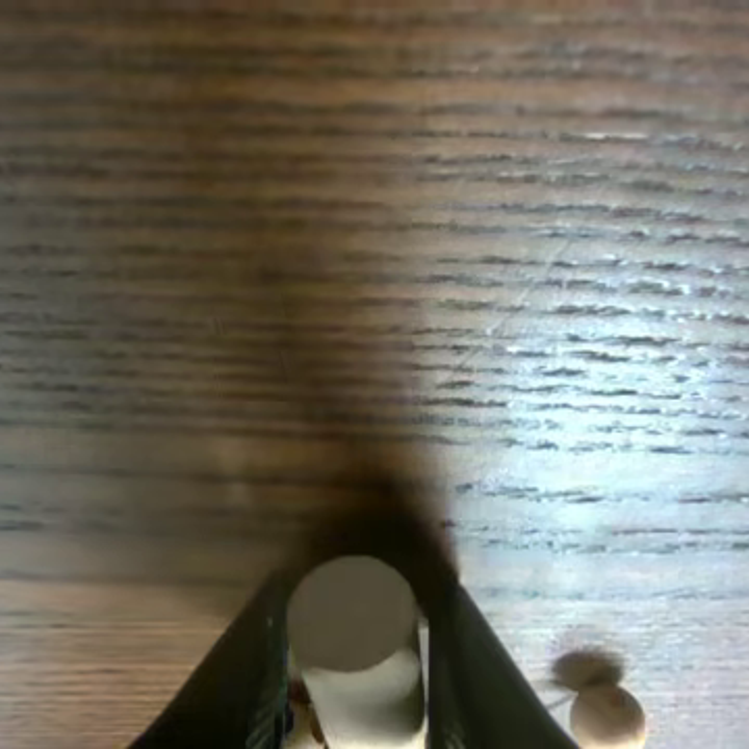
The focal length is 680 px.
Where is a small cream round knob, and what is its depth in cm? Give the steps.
Location: (606, 718)
Edges: (571, 716), (643, 716)
Size in the image = 643 - 571 = 72 px
True size ≈ 1.1 cm
Depth = focal length * true size / size in the image = 680 * 1.1 / 72 = 10.4 cm
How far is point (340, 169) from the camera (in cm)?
6.0
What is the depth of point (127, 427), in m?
0.077
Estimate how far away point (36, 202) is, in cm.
6.1
